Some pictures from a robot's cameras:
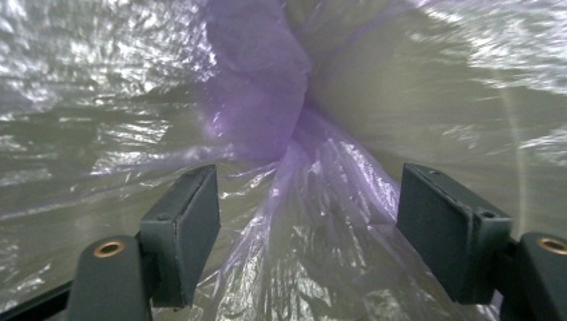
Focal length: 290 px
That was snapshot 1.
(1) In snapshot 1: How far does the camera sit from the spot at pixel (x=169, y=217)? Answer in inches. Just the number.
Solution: 2.7
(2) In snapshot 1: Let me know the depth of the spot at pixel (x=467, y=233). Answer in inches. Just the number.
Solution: 2.7
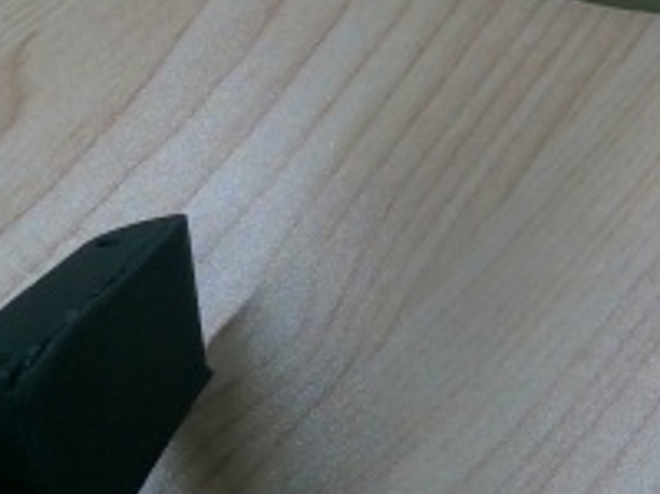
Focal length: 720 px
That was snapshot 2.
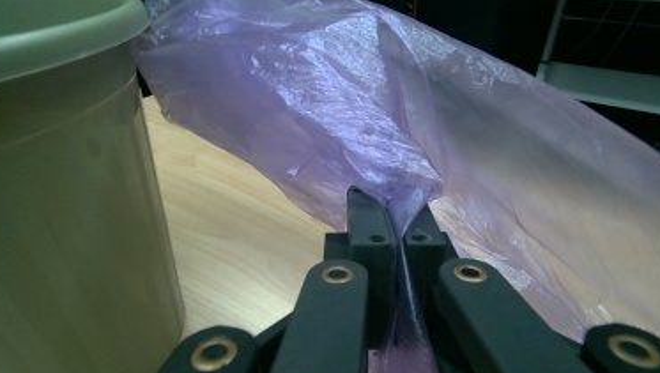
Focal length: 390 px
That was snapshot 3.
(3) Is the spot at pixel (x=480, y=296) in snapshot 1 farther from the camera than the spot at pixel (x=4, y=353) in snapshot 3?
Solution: No
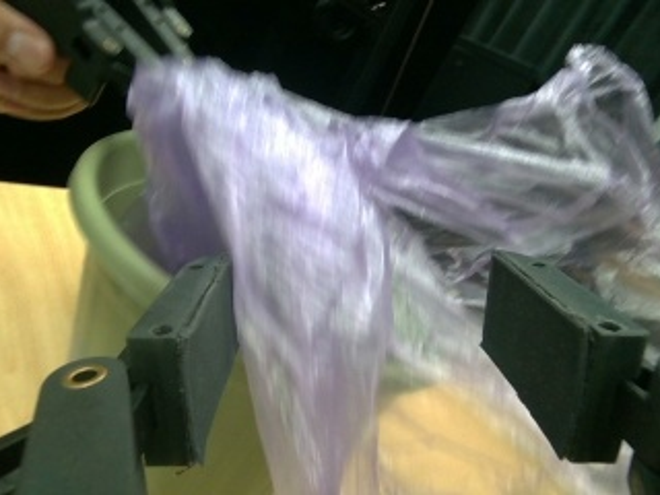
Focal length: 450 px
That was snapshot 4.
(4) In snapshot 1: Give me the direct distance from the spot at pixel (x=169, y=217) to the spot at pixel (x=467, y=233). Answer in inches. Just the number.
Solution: 2.8
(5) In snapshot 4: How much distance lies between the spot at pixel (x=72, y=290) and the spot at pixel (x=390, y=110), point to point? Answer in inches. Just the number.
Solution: 56.9
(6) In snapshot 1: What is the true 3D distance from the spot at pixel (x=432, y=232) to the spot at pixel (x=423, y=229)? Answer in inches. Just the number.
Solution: 0.2
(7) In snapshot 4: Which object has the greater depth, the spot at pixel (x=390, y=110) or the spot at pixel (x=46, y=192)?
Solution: spot at pixel (x=390, y=110)
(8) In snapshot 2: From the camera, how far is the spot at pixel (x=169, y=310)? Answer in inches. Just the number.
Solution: 3.4
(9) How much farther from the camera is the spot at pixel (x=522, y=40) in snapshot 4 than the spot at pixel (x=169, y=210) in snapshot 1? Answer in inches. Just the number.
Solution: 77.5
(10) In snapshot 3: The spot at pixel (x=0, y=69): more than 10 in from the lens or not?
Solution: No
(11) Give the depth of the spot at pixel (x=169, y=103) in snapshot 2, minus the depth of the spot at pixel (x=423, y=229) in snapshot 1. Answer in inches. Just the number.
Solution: 1.5
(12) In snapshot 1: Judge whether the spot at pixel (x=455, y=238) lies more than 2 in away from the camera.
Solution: Yes
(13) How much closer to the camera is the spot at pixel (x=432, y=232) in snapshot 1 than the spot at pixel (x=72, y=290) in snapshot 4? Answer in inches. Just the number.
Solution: 12.5
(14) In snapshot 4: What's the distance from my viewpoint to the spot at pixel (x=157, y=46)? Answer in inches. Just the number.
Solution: 8.5
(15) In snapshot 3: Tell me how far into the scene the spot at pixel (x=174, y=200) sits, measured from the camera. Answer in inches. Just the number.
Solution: 15.3
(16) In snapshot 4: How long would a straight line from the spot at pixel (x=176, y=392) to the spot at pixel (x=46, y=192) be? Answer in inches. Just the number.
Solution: 21.5
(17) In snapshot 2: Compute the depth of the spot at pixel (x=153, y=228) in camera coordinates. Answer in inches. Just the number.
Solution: 3.5
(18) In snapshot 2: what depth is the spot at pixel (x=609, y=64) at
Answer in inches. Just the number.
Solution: 4.6
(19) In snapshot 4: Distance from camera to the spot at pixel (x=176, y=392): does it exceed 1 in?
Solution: Yes
